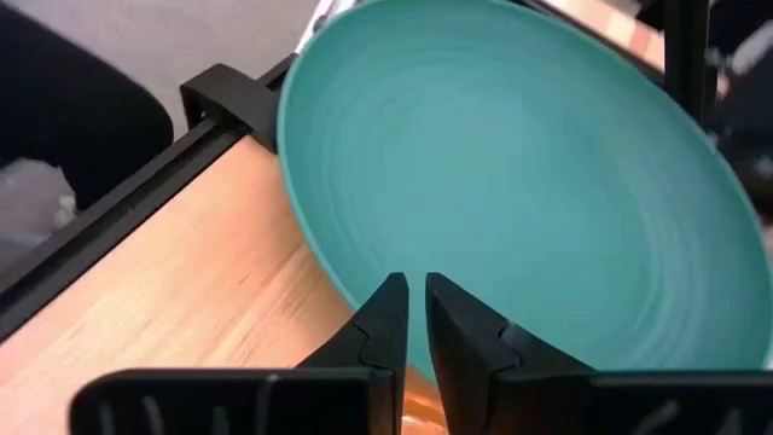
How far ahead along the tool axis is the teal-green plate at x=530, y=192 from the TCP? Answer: The approach depth from the fingertips to the teal-green plate at x=530, y=192 is about 0.12 metres.
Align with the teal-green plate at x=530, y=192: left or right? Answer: The teal-green plate at x=530, y=192 lies to the gripper's right.
